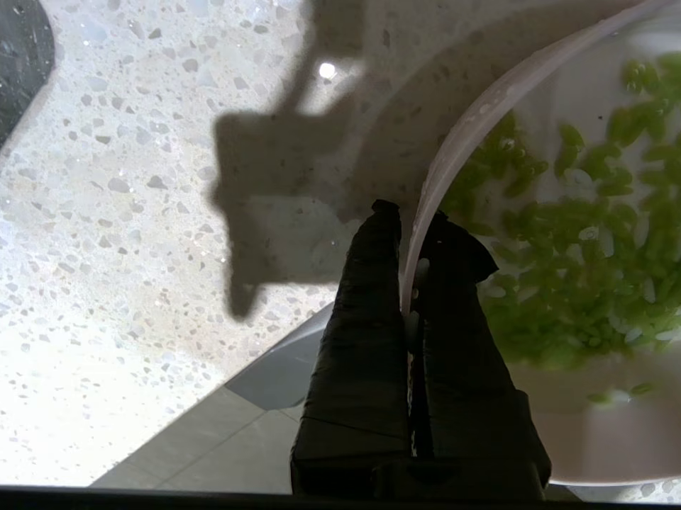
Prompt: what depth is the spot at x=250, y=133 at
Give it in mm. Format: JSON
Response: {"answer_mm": 126}

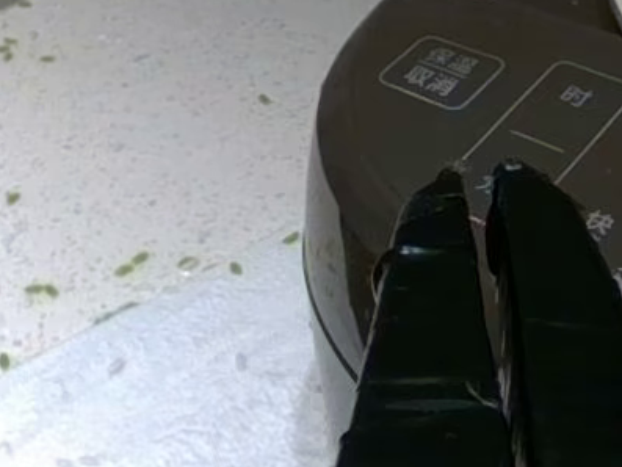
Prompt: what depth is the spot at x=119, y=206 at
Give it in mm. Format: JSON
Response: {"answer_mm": 492}

